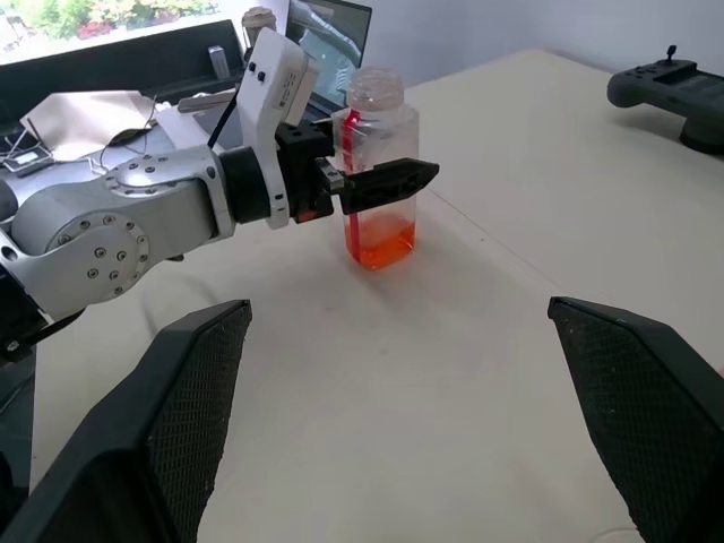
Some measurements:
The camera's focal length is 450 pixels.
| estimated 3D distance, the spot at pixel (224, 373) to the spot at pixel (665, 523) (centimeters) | 7.6 |
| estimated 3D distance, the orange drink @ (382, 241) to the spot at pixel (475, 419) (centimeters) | 15.5 |
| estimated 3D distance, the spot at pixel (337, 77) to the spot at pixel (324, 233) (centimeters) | 62.3 |
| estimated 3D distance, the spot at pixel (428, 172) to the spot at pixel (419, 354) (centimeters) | 12.7 |
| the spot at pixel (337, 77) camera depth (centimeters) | 92.9 |
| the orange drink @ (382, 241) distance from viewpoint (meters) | 0.363 |
